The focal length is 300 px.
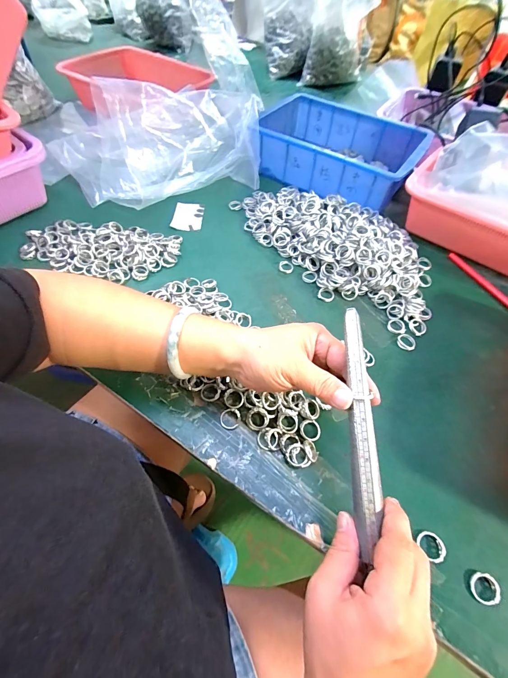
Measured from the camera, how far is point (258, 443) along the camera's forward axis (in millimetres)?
313

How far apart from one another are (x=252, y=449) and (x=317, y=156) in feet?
1.600

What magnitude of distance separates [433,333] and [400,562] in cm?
30.3

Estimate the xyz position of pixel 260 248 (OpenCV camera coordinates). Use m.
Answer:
(0.010, -0.146, 0.493)

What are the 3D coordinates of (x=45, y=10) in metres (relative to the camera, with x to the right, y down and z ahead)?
(-0.645, -1.017, 0.943)

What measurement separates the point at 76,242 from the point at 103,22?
1225 millimetres

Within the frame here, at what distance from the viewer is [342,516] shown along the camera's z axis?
0.765 feet

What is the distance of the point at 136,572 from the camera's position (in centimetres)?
17.1

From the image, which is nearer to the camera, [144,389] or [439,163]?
[144,389]

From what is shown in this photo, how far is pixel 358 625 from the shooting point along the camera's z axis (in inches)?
6.87

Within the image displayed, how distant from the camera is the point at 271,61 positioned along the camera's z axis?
2.977 ft

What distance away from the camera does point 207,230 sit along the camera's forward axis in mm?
514

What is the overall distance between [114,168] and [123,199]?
88 millimetres

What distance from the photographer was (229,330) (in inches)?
10.51

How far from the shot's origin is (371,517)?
0.220 meters

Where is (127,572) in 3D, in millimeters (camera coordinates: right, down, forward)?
(-69, 128, 167)

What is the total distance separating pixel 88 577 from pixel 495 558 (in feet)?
1.058

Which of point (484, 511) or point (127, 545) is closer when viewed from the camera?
point (127, 545)

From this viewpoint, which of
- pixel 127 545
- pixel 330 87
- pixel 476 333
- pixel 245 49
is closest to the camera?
pixel 127 545

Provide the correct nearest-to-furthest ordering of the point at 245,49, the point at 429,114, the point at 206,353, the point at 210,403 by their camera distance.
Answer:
1. the point at 206,353
2. the point at 210,403
3. the point at 429,114
4. the point at 245,49

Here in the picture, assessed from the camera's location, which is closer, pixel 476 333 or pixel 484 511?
pixel 484 511

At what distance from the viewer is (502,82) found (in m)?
0.632

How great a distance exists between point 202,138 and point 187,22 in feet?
2.599
